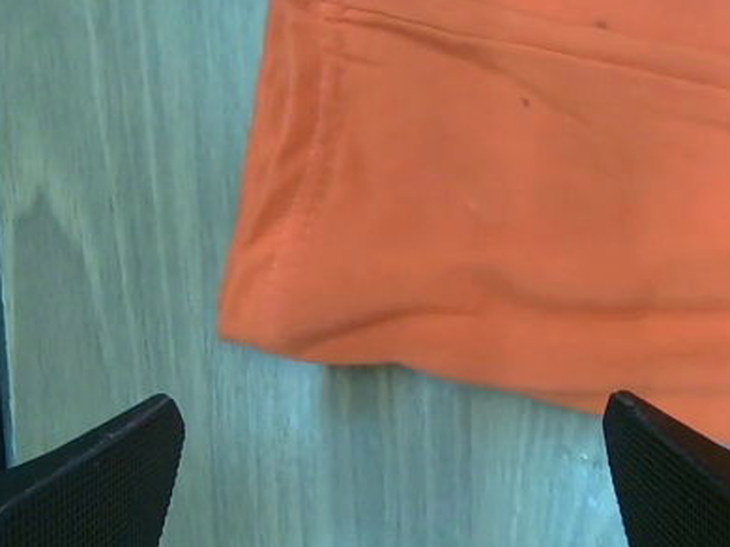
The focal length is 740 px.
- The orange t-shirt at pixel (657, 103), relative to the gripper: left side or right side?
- right
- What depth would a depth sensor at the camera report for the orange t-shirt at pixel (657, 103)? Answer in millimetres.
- 190 millimetres
